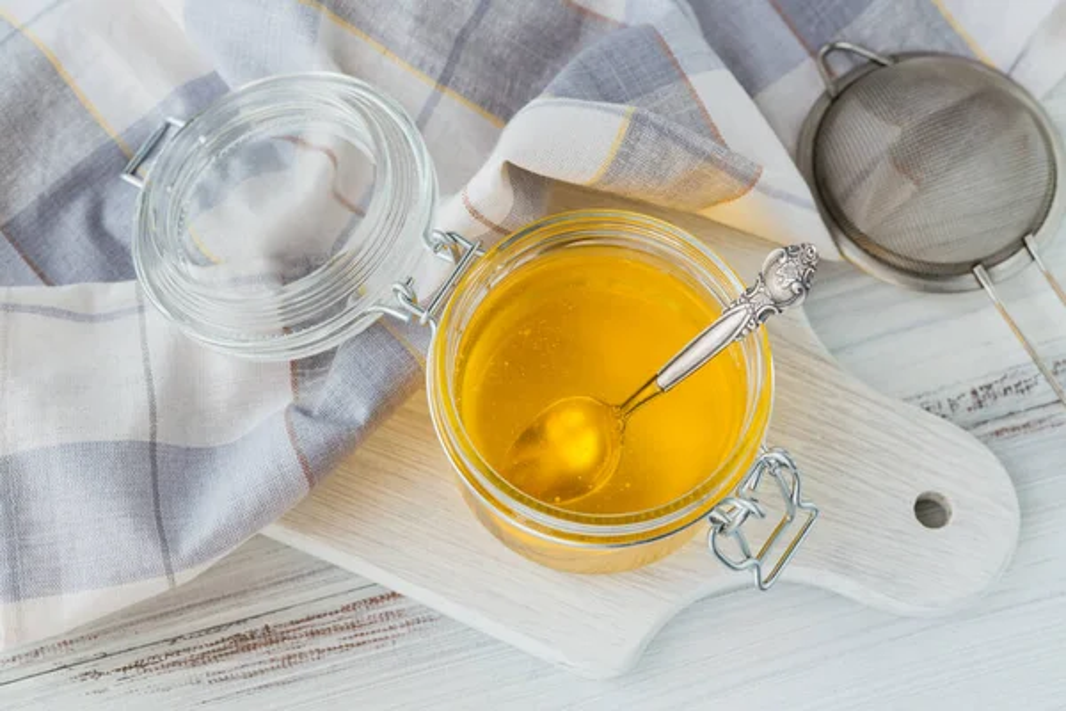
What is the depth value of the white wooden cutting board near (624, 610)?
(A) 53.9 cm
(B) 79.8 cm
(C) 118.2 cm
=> A
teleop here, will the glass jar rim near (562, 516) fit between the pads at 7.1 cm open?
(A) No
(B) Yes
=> A
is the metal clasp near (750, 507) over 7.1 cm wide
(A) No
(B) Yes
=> A
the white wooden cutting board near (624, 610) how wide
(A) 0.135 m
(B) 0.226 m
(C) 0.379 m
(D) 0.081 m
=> A
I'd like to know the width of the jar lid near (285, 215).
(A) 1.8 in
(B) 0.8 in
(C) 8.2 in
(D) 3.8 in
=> D
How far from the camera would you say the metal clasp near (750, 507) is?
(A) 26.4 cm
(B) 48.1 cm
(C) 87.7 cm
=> B
